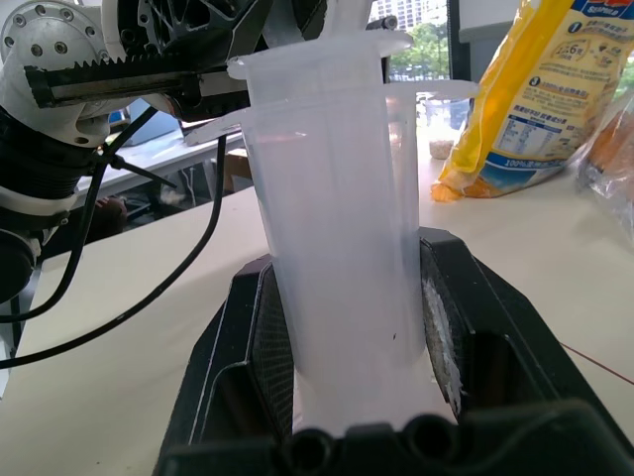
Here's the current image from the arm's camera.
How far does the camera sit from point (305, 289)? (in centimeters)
Close to 8.2cm.
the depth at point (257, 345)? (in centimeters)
It's roughly 6.5cm from the lens.
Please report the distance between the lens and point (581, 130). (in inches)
Depth: 15.2in.
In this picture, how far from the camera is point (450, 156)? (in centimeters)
About 44.4cm.
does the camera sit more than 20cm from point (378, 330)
no
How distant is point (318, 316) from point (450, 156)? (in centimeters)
Approximately 40.7cm.
